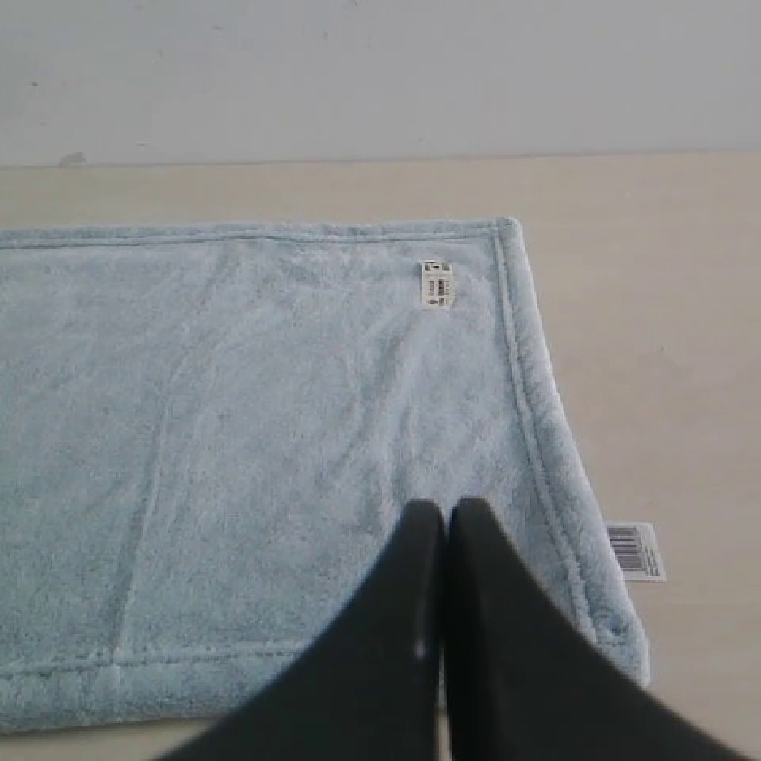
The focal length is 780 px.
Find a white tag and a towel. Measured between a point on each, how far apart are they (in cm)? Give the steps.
White tag: pixel (634, 543), depth ≈ 33.2 cm
Towel: pixel (200, 416), depth ≈ 38.6 cm
Gap in the image plane ≈ 20.7 cm
Depth gap = 38.6 - 33.2 = 5.4 cm
Distance = √(gap in the image plane² + depth gap²) = √(20.7² + 5.4²) = 21.4 cm
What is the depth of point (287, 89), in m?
0.620
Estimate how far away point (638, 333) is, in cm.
45.7
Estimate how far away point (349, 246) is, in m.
0.528
